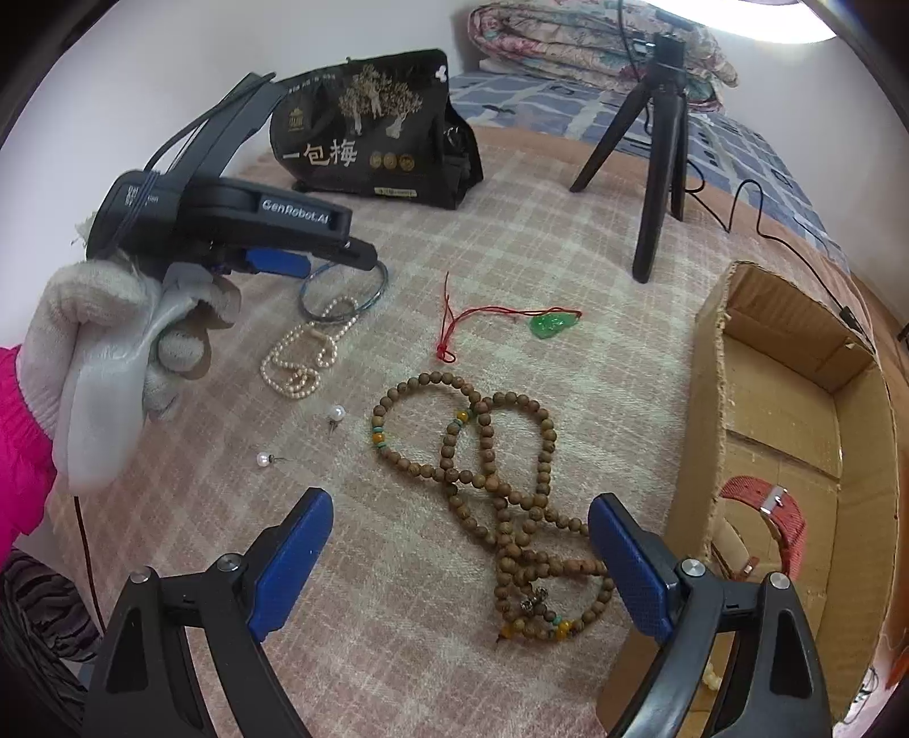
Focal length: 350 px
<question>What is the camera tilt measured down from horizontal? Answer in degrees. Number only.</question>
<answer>58</answer>
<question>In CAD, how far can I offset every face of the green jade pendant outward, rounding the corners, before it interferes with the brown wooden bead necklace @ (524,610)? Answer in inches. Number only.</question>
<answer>2</answer>
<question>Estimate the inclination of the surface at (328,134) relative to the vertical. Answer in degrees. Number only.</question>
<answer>10</answer>
